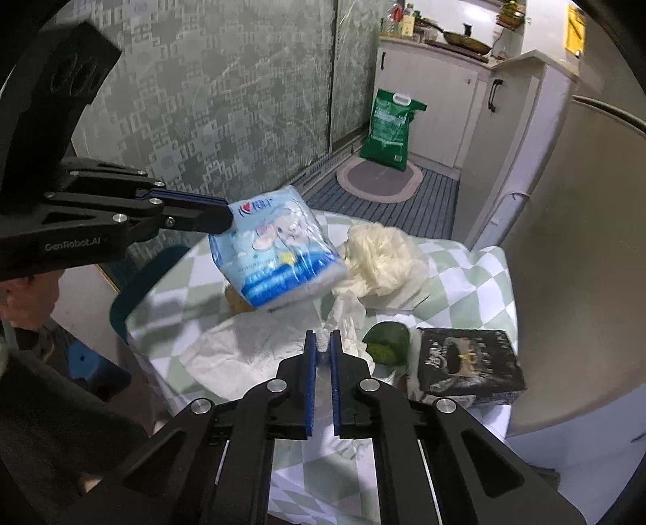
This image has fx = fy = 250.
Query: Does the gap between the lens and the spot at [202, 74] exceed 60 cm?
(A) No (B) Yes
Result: A
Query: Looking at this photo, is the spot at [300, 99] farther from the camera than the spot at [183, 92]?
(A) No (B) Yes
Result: B
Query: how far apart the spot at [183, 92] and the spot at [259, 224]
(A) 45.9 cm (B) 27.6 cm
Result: A
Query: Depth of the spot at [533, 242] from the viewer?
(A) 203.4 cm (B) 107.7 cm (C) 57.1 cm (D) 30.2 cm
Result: D
